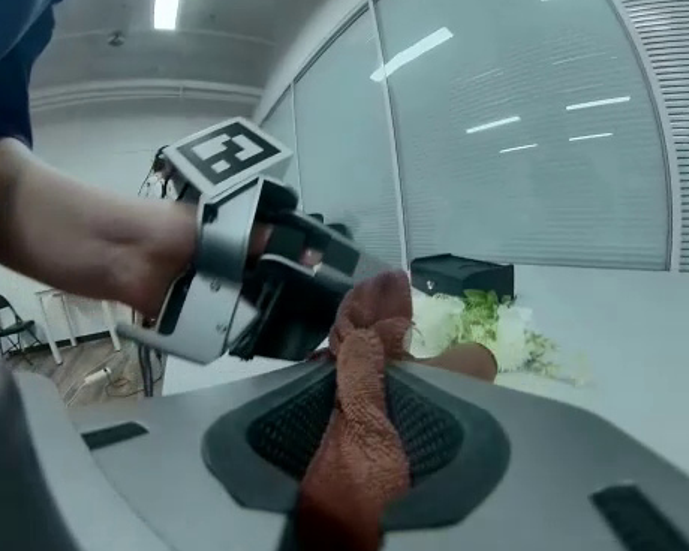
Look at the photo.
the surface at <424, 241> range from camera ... 40.7 inches.
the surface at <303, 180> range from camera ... 71.8 inches.
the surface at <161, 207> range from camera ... 4.1 inches.
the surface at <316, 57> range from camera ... 52.1 inches.
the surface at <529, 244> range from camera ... 26.0 inches.
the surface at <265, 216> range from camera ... 5.3 inches.
